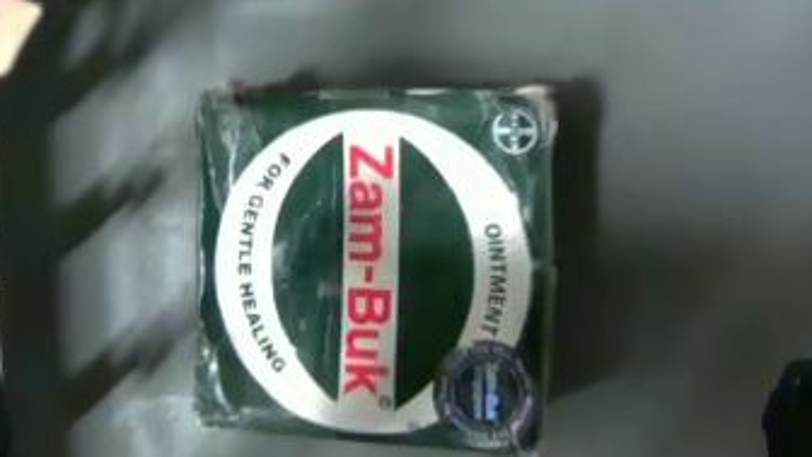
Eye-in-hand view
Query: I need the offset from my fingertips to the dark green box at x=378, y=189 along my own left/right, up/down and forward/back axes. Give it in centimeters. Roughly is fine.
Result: Right: 0 centimetres, up: 0 centimetres, forward: 5 centimetres
